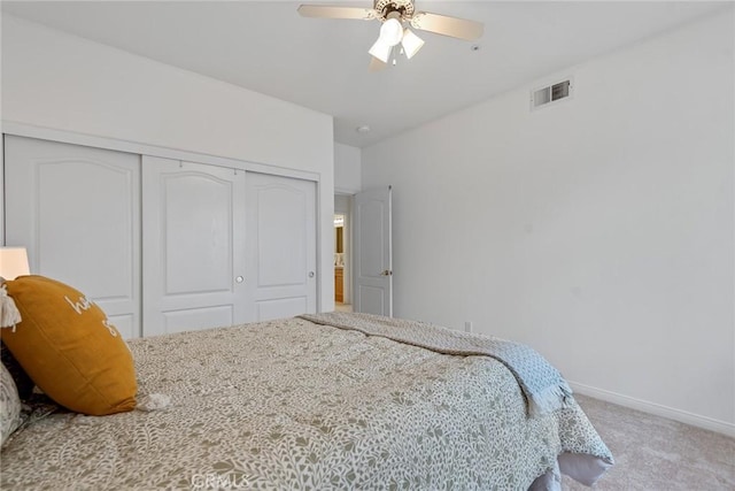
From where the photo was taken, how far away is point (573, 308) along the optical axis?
287cm

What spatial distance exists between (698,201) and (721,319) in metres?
0.77

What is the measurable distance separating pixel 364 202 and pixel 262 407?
12.7 feet

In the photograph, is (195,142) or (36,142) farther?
(195,142)

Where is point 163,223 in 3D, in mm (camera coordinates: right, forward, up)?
(-1653, 2770, 177)

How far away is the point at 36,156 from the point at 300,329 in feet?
7.14

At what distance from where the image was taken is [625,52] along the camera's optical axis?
2594mm

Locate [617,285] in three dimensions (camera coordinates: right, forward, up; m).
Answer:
(1.92, 2.62, -0.31)

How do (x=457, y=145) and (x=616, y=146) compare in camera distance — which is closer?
(x=616, y=146)

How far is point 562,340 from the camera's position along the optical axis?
2.94 metres

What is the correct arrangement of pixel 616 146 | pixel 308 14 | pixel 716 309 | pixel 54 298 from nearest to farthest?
pixel 54 298 → pixel 308 14 → pixel 716 309 → pixel 616 146

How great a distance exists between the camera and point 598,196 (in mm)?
2719

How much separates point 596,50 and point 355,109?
84.7 inches

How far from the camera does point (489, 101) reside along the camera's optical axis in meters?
3.46

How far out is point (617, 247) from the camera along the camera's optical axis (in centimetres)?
263

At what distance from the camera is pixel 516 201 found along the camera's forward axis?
3.26 metres

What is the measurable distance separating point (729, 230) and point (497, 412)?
222cm

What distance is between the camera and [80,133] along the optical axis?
2406 mm

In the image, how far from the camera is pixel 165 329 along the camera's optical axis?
277 cm

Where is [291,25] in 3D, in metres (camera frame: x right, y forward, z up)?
(-0.52, 2.30, 1.48)

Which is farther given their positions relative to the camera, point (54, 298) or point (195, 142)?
point (195, 142)

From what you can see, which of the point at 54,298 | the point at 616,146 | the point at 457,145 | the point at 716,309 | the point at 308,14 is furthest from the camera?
the point at 457,145

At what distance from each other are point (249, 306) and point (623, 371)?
3169 millimetres
